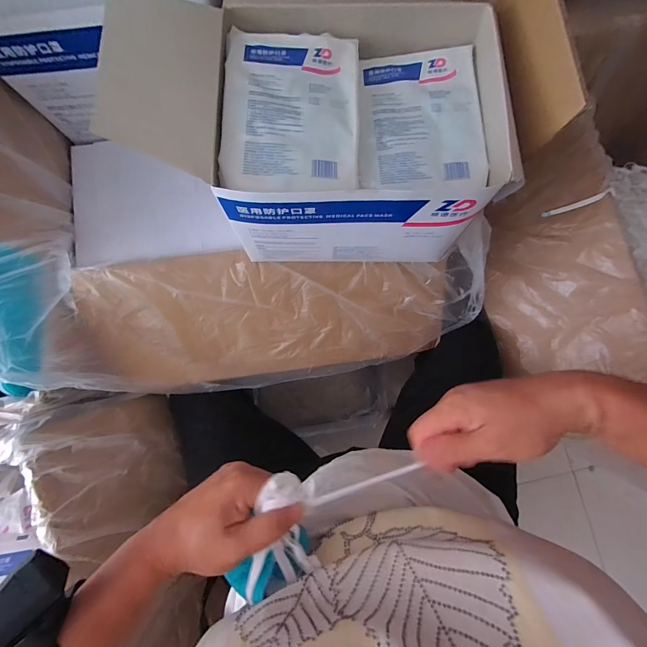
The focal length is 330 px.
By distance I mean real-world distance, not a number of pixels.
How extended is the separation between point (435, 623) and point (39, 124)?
2.152ft

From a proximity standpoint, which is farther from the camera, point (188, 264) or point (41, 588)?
point (188, 264)

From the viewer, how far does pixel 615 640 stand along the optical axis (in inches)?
6.02

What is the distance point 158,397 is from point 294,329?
26.8cm

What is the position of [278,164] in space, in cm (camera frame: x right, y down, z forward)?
(-4.2, -14.6, 30.7)

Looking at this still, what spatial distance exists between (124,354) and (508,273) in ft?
2.04

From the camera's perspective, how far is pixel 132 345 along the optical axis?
502mm

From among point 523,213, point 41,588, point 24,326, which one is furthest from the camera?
point 523,213

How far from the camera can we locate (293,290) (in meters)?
0.49

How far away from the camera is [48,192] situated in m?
0.44

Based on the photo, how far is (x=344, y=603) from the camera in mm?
209

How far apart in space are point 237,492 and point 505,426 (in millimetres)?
197

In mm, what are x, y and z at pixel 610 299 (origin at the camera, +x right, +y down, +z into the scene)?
(396, -33, 466)

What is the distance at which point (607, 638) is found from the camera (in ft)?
0.51

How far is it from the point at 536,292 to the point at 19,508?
0.81 m

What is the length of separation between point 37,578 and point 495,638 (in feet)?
0.90

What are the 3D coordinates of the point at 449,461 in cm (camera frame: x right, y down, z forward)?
(9.1, 9.9, 24.1)

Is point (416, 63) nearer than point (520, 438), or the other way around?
point (520, 438)

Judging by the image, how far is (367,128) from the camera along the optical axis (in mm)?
339

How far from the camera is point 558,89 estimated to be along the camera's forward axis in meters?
0.29

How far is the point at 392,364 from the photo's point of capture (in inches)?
34.08

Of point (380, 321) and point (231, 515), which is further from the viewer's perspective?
point (380, 321)

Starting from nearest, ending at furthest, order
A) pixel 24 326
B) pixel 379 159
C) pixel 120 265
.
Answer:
1. pixel 379 159
2. pixel 24 326
3. pixel 120 265
